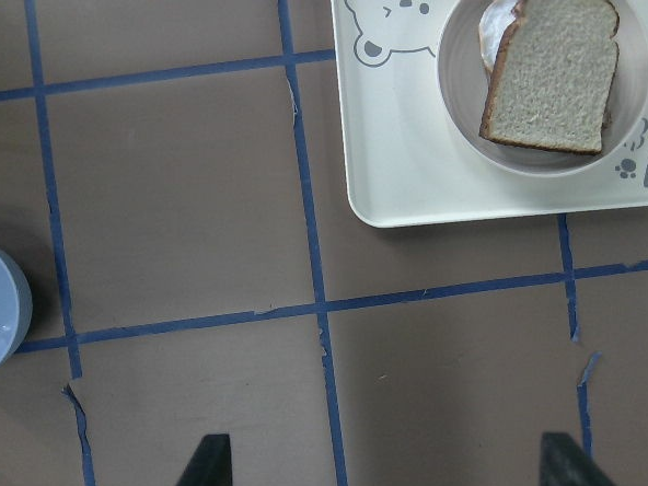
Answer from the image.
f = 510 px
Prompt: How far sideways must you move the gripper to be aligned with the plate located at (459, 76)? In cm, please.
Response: Right 9.8 cm

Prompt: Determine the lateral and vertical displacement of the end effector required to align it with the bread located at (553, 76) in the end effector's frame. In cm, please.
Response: Right 17.2 cm, up 19.2 cm

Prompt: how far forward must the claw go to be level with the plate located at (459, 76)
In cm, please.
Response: 34.1 cm

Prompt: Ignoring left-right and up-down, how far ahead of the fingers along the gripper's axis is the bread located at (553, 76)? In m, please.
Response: 0.302 m

